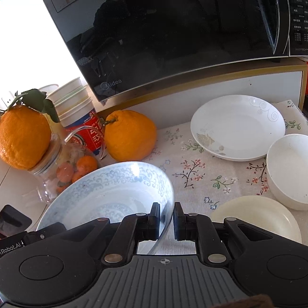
- Checking: how far is the white bowl at (302, 170) from my camera right now, in cm? Digits only.
= 20.3
- Camera-wise, the point at (98, 50) or the white plate at (237, 126), which is closer?
= point at (98, 50)
- Work out how far the point at (92, 197) is from the camera's viewpoint. Report lengths in cm. Digits only.
= 19.8
- In this picture, how far from the camera is the point at (38, 256), in cm? Digits only.
= 4.8
- Is the point at (210, 37) further away from the camera than the point at (116, 98)? Reply YES or NO.
= NO
